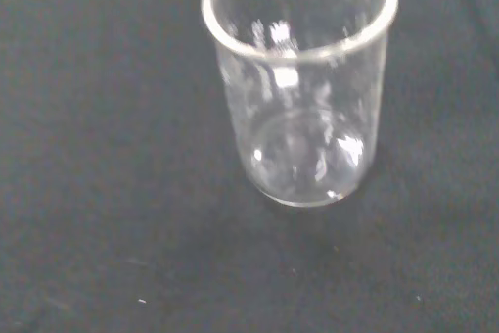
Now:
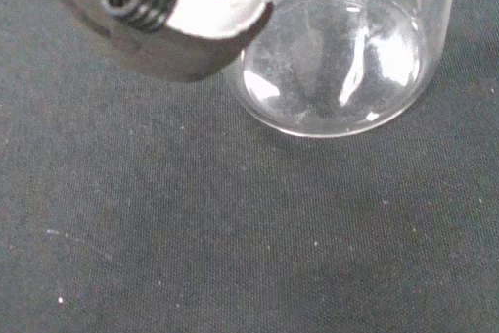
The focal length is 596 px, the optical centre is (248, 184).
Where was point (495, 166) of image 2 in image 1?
[403, 229]
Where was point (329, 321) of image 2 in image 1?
[302, 317]
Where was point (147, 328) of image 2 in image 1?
[194, 319]
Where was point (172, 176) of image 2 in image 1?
[208, 228]
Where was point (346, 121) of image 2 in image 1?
[316, 198]
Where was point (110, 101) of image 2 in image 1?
[167, 178]
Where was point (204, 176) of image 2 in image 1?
[228, 228]
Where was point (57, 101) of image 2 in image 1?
[133, 176]
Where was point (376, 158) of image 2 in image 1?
[333, 221]
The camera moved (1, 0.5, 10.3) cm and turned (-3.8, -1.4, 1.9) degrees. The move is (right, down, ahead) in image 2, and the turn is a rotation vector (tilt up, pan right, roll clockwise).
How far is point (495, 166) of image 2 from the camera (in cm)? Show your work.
In image 1: (403, 229)
Lens distortion: small
With the camera's turn undone = (403, 229) rotated by (3.8, 1.4, -1.9) degrees = (419, 184)
Disparity in x = 419 − 495 = -76 px
Pixels from centre = 419 − 248 = 171 px
Depth = (focal length × move right − pixels from centre × move ahead) ÷ disparity = (596 × 1 − 171 × 10.3) ÷ (-76) = (596 − 1761.3) ÷ (-76) = -1165.3 ÷ (-76) = 15.3 cm
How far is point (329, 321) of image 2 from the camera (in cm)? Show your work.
In image 1: (302, 317)
Lens distortion: small
With the camera's turn undone = (302, 317) rotated by (3.8, 1.4, -1.9) degrees = (320, 274)
Disparity in y = 274 − 321 = -47 px
Pixels from centre = 274 − 184 = 90 px
Depth = (focal length × move down − pixels from centre × move ahead) ÷ disparity = (596 × 0.5 − 90 × 10.3) ÷ (-47) = (298 − 927) ÷ (-47) = -629 ÷ (-47) = 13.4 cm
